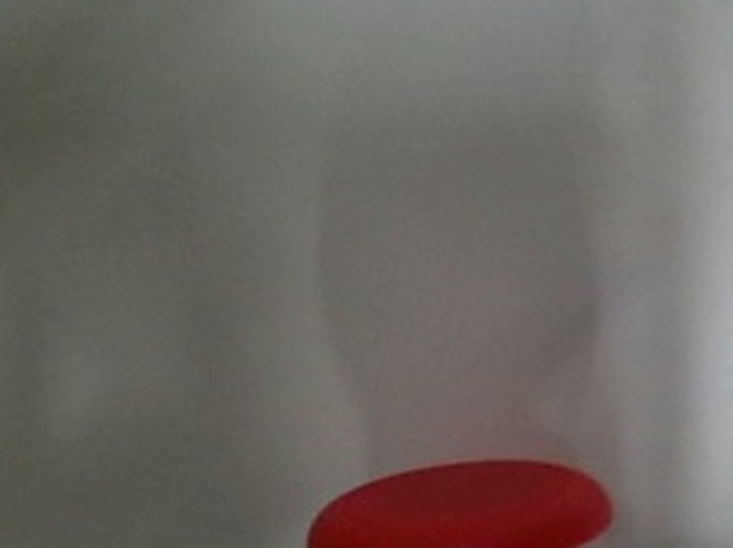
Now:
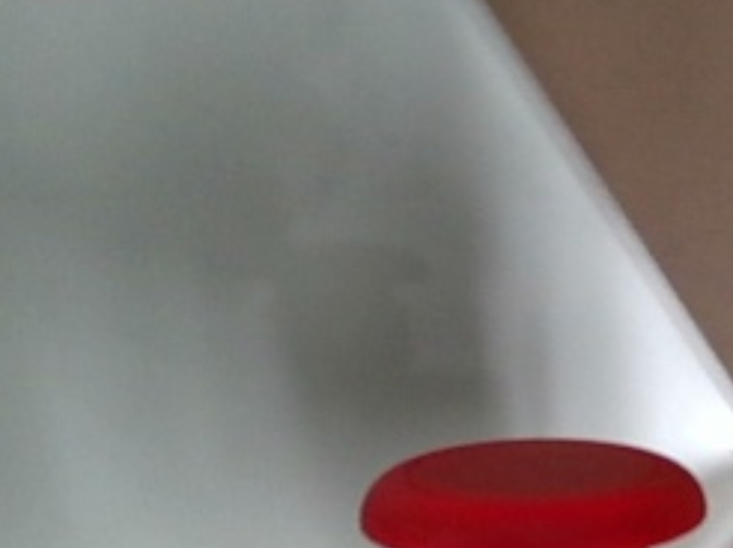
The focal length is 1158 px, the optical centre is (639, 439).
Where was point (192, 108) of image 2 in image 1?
[638, 398]
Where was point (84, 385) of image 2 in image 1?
out of view
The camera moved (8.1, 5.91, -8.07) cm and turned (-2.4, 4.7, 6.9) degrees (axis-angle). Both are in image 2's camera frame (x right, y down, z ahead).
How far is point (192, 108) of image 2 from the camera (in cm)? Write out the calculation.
Same point in image 1: (638, 398)
Lens distortion: small
Without the rotation = (638, 398) rotated by (2.4, -4.7, -6.9) degrees = (535, 355)
Shift in x = 535 − 192 = 343 px
Pixels from centre = 535 − 639 = -104 px
Depth = (focal length × move right − pixels from centre × move ahead) / shift = (1158 × 8.1 − (-104) × (-8.07)) / 343 = (9379.8 − 839.28) / 343 = 8540.52 / 343 = 24.9 cm
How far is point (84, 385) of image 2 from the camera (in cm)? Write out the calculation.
Same point in image 1: out of view, so can't triangulate
Depth ≈ 25.7 cm
